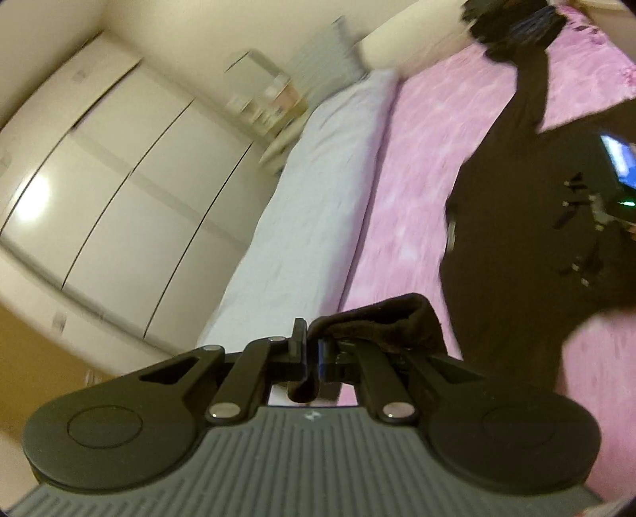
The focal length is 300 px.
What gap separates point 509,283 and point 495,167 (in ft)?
1.029

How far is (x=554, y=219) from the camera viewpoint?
411 millimetres

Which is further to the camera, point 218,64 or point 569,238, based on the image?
point 218,64

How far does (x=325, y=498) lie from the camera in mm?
39

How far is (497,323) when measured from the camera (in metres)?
0.425

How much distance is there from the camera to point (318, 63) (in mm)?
1225

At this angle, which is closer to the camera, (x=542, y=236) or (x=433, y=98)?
(x=542, y=236)

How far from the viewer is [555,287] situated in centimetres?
36.5

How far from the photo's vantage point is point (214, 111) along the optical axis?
1.928 meters

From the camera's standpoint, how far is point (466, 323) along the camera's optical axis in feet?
1.569

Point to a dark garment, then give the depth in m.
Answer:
[513,239], 0.475 m

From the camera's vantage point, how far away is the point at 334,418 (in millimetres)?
61

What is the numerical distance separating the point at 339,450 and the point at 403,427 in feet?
0.055

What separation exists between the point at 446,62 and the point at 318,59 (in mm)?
614

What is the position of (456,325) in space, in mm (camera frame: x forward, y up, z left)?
(492, -110, -253)

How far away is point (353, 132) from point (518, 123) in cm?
66.1

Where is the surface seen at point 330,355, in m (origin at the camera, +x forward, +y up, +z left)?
(0.106, -0.033, -0.005)

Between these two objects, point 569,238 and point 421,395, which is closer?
point 421,395
